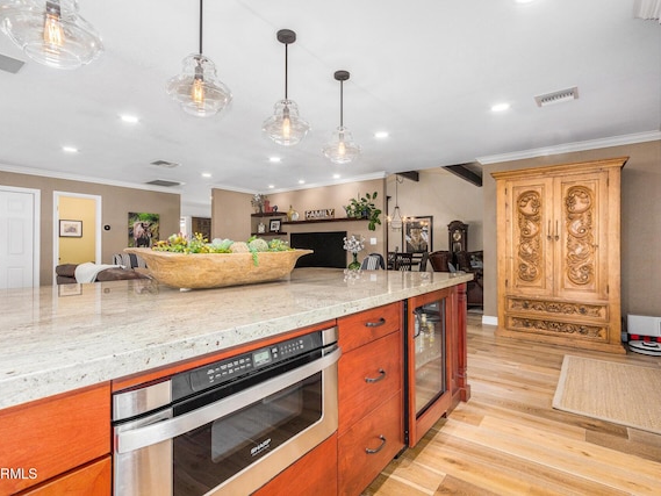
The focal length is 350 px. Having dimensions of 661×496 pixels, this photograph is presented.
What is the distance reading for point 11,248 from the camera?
5.65 meters

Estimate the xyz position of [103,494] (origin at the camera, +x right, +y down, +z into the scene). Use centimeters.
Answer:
(-43, 47, 66)

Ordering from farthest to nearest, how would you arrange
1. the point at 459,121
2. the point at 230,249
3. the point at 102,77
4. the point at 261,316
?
the point at 459,121
the point at 102,77
the point at 230,249
the point at 261,316

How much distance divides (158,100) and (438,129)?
110 inches

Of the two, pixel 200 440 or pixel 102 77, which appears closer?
pixel 200 440

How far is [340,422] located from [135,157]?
198 inches

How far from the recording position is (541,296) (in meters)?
4.07

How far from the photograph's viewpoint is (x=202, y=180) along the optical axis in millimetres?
6690

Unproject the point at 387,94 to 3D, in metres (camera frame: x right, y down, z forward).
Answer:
(0.48, -1.28, 2.94)

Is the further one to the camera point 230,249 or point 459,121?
point 459,121

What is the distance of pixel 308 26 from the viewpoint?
2.02 meters

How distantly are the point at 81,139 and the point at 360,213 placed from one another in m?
4.13

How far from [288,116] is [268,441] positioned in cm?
194

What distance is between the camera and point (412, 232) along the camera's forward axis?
897 cm

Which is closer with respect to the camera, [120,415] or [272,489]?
[120,415]

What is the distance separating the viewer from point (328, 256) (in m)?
6.89

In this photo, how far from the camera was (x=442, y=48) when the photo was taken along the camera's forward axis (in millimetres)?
2257

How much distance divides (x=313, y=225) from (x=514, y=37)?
5256 mm

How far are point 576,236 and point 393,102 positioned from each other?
8.52ft

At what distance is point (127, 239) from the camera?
6970 mm

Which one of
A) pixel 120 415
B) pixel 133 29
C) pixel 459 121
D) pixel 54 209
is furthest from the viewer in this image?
pixel 54 209

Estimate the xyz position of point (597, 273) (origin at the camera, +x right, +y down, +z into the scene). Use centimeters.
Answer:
(288, 28, 382)

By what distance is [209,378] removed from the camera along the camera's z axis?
830 mm
